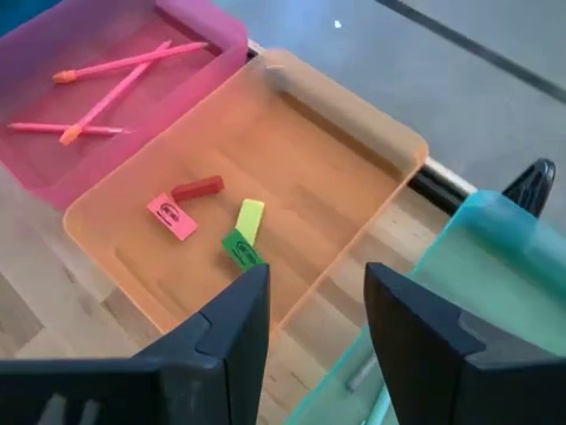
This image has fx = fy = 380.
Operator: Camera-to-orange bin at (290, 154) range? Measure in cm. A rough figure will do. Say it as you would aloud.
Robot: forty centimetres
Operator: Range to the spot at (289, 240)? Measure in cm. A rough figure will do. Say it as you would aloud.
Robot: thirty-six centimetres
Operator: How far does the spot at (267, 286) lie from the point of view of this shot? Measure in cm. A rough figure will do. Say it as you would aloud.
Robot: nine centimetres
